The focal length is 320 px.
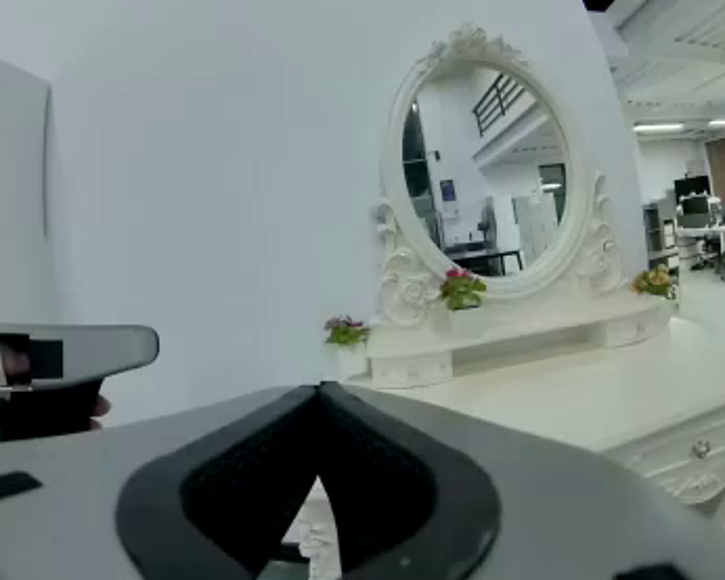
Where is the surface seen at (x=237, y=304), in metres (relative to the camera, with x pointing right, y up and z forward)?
(-0.328, -0.046, 0.806)

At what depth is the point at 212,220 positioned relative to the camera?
0.772m

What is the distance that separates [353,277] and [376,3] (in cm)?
77.1

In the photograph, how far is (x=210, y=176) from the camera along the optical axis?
2.470ft

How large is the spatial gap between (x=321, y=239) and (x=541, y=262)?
0.555 metres

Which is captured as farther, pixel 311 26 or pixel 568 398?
pixel 311 26

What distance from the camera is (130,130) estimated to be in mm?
734

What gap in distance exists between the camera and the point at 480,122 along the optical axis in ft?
2.421

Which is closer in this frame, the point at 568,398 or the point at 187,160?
the point at 568,398

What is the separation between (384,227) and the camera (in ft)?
2.417

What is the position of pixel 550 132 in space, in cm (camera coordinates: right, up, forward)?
(51.8, 39.6, 73.1)

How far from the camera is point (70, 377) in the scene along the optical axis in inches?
4.56

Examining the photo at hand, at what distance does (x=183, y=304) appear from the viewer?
811 millimetres

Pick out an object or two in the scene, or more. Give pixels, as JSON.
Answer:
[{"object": "table", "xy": [633, 392]}, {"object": "drawer knob", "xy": [705, 447]}]

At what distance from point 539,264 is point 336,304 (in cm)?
51.7

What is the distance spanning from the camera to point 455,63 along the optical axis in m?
0.666

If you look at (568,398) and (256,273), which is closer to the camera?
(568,398)

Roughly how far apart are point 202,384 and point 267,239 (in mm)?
461
